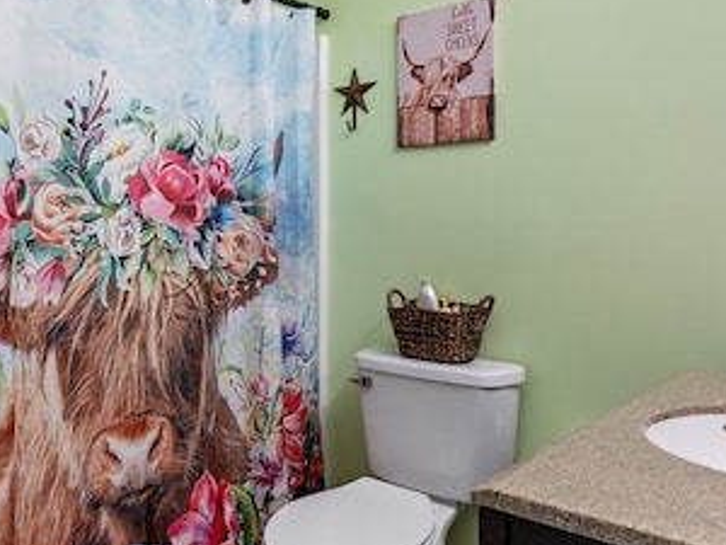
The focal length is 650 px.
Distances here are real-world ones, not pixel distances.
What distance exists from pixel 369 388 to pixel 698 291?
31.6 inches

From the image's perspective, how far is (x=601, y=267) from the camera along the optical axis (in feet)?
5.72

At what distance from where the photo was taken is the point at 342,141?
6.89 feet

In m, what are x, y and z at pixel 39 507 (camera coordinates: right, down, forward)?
(-0.71, 0.52, 1.35)

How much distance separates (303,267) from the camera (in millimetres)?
2025

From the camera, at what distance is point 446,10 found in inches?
73.5

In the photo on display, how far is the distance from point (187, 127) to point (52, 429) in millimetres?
818

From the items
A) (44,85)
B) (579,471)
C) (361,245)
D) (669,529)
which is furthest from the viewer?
(361,245)

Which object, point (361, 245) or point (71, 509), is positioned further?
point (361, 245)

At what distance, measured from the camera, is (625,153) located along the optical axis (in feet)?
5.56

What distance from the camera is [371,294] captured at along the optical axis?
2071 mm

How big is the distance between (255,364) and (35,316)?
726mm

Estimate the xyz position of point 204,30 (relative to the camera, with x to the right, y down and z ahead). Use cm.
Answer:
(-43, -66, 167)

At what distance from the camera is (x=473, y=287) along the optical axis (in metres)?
1.90

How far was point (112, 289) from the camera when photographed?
147 cm

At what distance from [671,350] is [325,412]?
994 millimetres

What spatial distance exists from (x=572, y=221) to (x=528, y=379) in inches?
16.6

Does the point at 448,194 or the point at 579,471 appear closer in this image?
the point at 579,471

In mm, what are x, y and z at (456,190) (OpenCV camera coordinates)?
(240, -236, 1906)

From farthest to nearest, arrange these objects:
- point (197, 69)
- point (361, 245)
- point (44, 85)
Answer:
point (361, 245)
point (197, 69)
point (44, 85)

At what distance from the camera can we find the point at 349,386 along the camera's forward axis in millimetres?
2140

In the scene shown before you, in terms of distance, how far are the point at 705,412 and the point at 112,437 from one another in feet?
3.92
